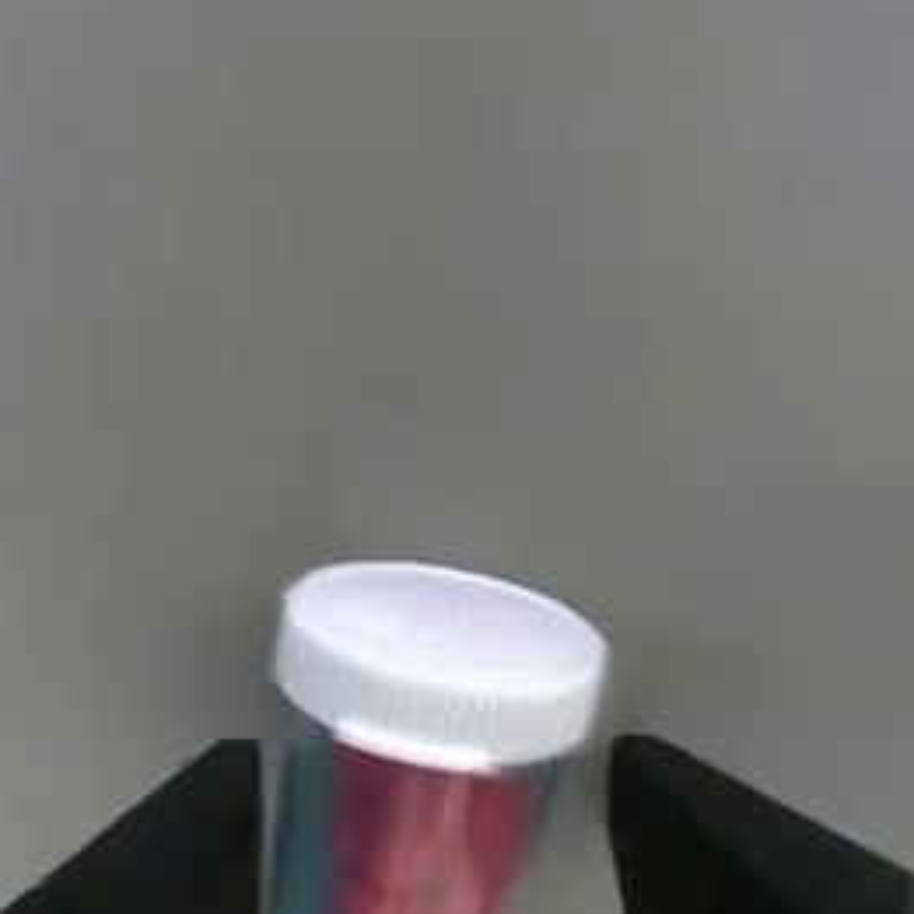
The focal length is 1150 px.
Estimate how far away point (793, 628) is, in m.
0.099
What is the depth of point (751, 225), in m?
0.090
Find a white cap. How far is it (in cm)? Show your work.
Position in the image: (442, 663)
Edge pixels: (281, 636), (597, 699)
Size in pixels = √((597 − 281)² + (699 − 636)²) = 322 px
True size ≈ 2.5 cm
Distance from the camera = focal length × true size / size in pixels = 1150 × 2.5 / 322 = 8.9 cm
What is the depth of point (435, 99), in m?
0.091
